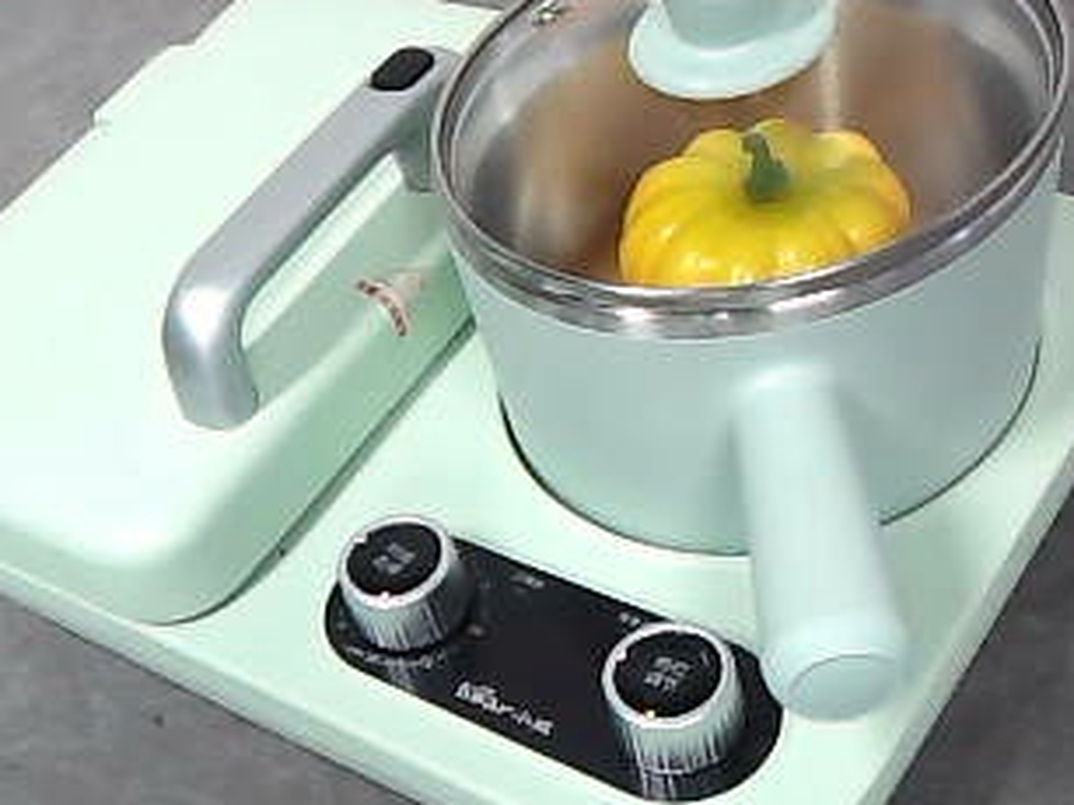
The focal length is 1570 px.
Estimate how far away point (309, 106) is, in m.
0.53
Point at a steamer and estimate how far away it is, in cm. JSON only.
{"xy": [771, 383], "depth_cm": 36.8}
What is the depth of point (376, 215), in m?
0.47
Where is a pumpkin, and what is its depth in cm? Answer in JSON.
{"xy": [767, 204], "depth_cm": 42.8}
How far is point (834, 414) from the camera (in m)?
0.37
